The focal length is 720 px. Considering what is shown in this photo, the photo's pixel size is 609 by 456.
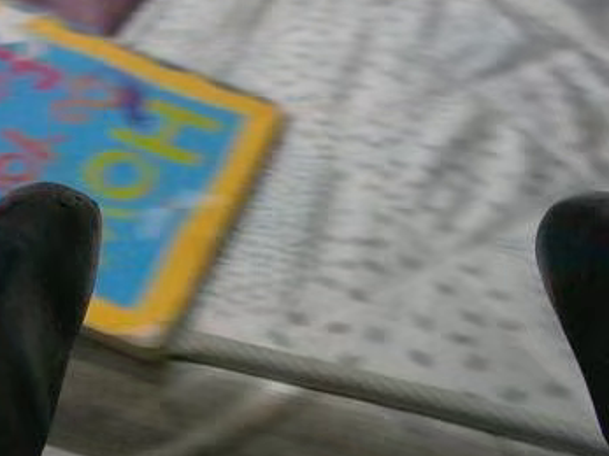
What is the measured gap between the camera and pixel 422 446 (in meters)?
0.271

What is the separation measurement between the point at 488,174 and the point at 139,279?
0.588ft

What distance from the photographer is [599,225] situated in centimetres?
8.7

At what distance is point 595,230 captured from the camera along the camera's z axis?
0.289 feet

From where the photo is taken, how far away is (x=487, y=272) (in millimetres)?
317

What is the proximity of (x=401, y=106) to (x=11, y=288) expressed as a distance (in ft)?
1.117

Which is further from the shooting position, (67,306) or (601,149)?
(601,149)

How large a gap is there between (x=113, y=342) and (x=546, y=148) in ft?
0.788

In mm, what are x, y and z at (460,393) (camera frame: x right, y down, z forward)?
(59, 63, 279)

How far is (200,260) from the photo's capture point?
0.992 feet

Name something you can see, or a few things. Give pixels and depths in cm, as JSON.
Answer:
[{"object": "book", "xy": [9, 144], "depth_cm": 31.7}]

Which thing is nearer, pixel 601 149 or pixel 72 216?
pixel 72 216

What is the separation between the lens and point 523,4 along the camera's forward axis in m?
0.475

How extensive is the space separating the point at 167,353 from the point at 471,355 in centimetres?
12.0

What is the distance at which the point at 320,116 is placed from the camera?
15.08 inches

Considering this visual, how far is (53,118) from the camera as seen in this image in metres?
0.332

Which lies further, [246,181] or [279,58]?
[279,58]

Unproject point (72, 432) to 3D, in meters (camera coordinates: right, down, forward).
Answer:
(-0.097, 0.085, 0.298)
